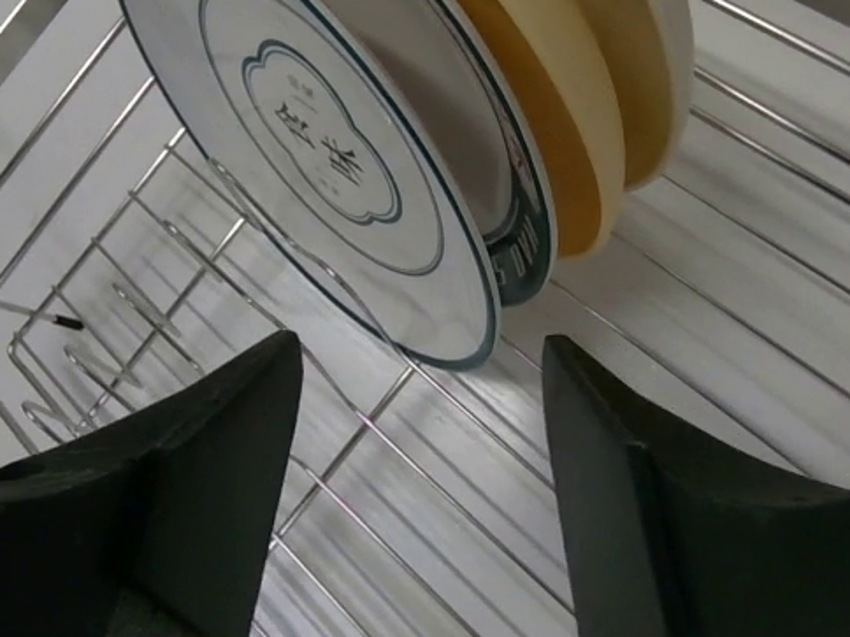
Query: Seen in the photo, is the white ringed plate located at (308, 143) positioned left or right of the tan plate located at (529, 41)?
Result: left
Query: Would getting the tan plate located at (529, 41) to the white ringed plate located at (308, 143) involve moving it closer to the camera or farther from the camera?
Result: farther
